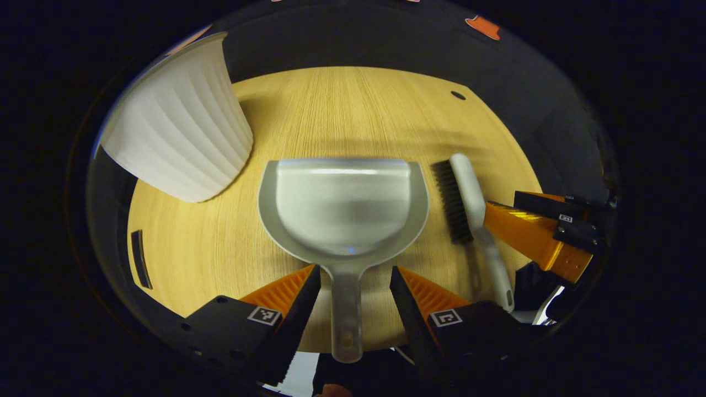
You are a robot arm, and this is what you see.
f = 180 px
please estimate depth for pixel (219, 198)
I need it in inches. Pixel (219, 198) sits about 7.5 in away.
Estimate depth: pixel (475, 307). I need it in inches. Roughly 2.4 in from the viewpoint.
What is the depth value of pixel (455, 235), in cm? 18.8 cm or so.
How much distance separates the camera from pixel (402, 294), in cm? It's 10.1 cm away.
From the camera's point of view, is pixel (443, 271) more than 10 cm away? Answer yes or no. Yes
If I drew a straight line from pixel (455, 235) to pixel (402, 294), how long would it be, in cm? Estimated: 13.1 cm.
